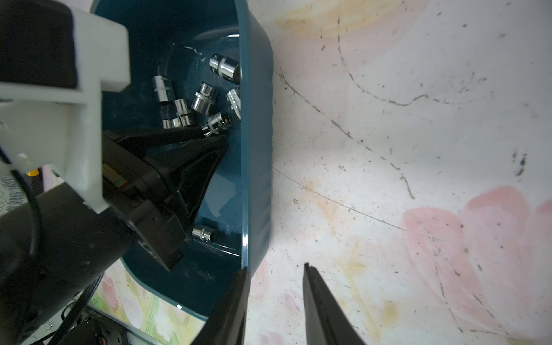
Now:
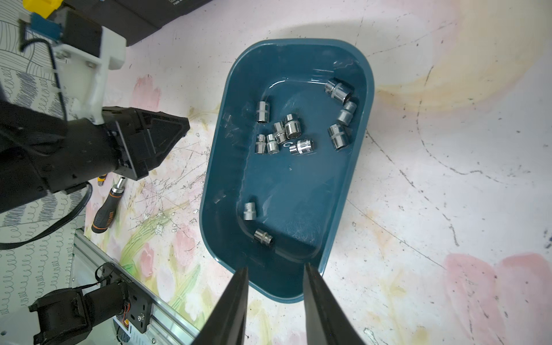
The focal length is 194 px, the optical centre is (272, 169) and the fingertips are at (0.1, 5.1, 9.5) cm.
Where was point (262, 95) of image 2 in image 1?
[158, 68]
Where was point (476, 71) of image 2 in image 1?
out of view
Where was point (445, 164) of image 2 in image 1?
[382, 98]
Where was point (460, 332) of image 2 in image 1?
[432, 299]
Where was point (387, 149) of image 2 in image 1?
[312, 98]
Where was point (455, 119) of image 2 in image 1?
[384, 32]
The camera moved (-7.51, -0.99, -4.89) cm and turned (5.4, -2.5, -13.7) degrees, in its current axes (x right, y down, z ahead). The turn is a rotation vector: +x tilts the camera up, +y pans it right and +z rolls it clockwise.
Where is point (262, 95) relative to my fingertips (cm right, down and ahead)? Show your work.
Match in image 1: (158, 68)
Lens distortion: small
Without the rotation = (158, 68) rotated by (-5.4, 2.5, 13.7) degrees = (197, 71)
Disparity in x = 197 − 262 = -65 px
Pixels from centre = 197 − 272 = -75 px
Depth = (focal length × move right − pixels from centre × move ahead) ÷ disparity = (194 × (-7.51) − (-75) × (-4.89)) ÷ (-65) = (-1456.94 − 366.75) ÷ (-65) = -1823.69 ÷ (-65) = 28.1 cm
Right of the camera ≈ -1.5 cm
Down from the camera ≈ -9.9 cm
From the fingertips = (right, down, depth) − fingertips = (-1.5, -9.9, 28.1) − (0.1, 5.1, 9.5) = (-1.6, -15.0, 18.6) cm
Between the fingers? no
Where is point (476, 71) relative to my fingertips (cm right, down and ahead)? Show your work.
Match in image 1: out of view, so can't triangulate
Depth by eye ≈ 17.9 cm
Right of the camera ≈ 18.9 cm
Down from the camera ≈ -8.5 cm
From the fingertips = (right, down, depth) − fingertips = (18.9, -8.5, 17.9) − (0.1, 5.1, 9.5) = (18.8, -13.6, 8.4) cm
Between the fingers? no
